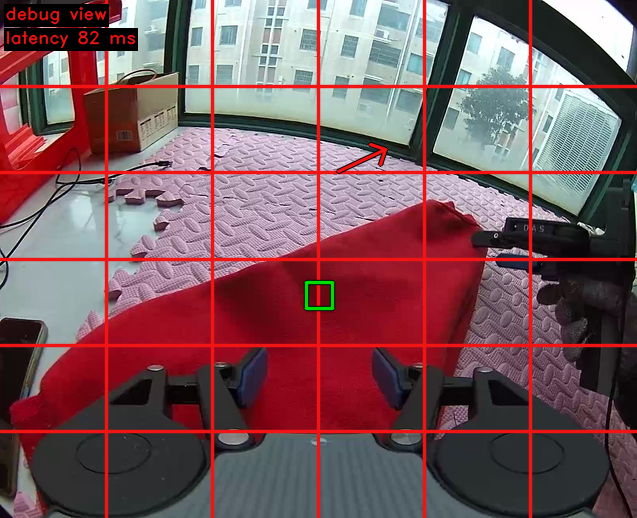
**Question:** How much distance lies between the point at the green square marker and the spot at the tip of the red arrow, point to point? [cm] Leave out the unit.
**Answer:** 52.9

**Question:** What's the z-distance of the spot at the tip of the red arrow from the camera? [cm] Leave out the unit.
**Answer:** 60.7

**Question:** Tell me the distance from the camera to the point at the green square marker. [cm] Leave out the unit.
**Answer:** 20.0

